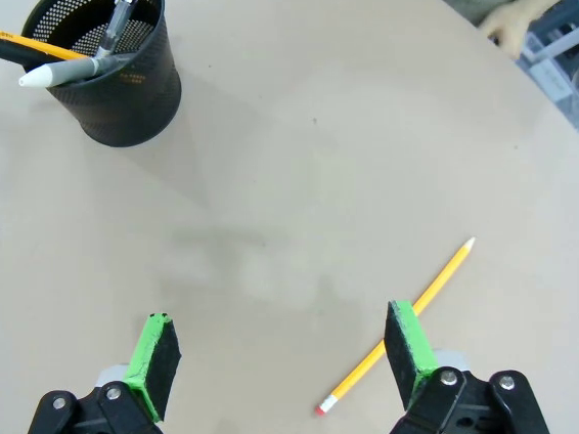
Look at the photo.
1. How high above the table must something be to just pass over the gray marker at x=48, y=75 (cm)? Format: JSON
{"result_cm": 11.4}
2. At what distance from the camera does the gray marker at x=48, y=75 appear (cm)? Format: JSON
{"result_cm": 13.0}
